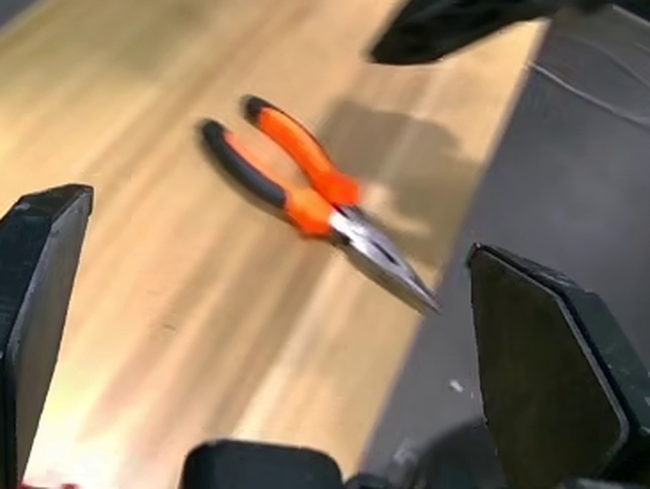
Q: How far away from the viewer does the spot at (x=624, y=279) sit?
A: around 128.6 centimetres
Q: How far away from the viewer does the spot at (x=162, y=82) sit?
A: around 41.5 centimetres
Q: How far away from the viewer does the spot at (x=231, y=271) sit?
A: around 35.4 centimetres
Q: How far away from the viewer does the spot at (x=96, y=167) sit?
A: around 36.8 centimetres
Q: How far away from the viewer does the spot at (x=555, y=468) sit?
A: around 10.0 centimetres
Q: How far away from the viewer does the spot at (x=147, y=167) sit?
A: around 37.7 centimetres
